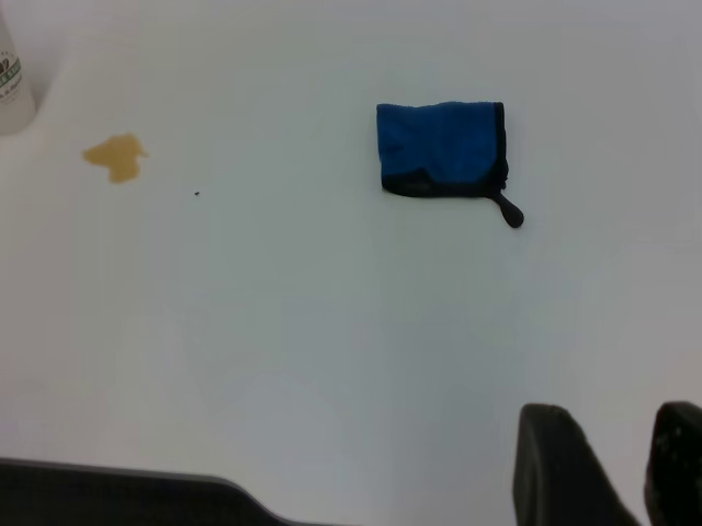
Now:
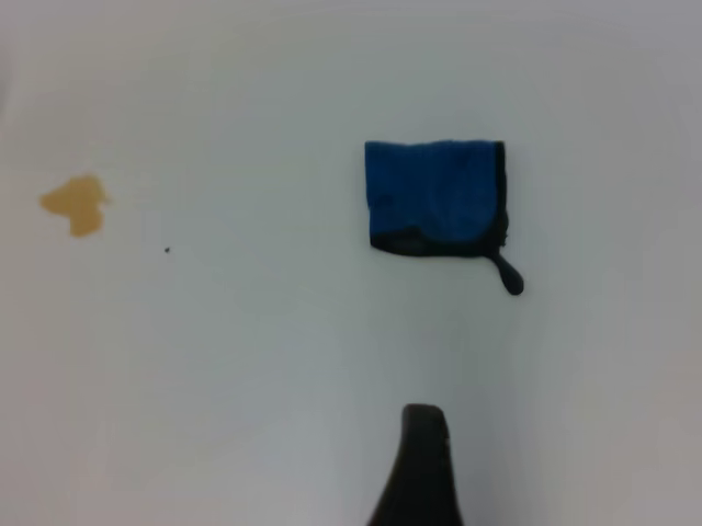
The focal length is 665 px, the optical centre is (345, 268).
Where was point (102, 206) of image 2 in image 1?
[139, 158]
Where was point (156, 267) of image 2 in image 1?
[186, 207]
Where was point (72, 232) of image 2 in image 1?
[113, 179]
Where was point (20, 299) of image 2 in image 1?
[62, 232]
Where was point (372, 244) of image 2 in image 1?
[383, 187]
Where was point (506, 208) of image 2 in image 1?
[505, 158]
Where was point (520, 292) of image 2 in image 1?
[520, 225]
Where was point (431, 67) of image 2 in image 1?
[434, 51]
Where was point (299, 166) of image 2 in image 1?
[317, 127]
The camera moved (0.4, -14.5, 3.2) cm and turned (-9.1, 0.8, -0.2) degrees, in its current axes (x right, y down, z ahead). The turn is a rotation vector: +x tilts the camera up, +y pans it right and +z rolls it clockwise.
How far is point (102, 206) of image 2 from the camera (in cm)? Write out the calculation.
Same point in image 1: (139, 158)
Lens distortion: small
With the camera's turn undone = (139, 158) rotated by (9.1, -0.8, 0.2) degrees = (121, 44)
Parallax in y = 44 - 206 = -162 px
Pixels from centre = 44 - 268 = -224 px
Depth = (focal length * move down - pixels from centre * move ahead) / parallax = (665 * (-14.5) - (-224) * 3.2) / (-162) = (-9642.5 - (-716.8)) / (-162) = -8925.7 / (-162) = 55.1 cm
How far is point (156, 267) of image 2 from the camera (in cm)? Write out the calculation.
Same point in image 1: (186, 207)
Lens distortion: small
With the camera's turn undone = (186, 207) rotated by (9.1, -0.8, 0.2) degrees = (172, 97)
Parallax in y = 97 - 267 = -170 px
Pixels from centre = 97 - 268 = -171 px
Depth = (focal length * move down - pixels from centre * move ahead) / parallax = (665 * (-14.5) - (-171) * 3.2) / (-170) = (-9642.5 - (-547.2)) / (-170) = -9095.3 / (-170) = 53.5 cm
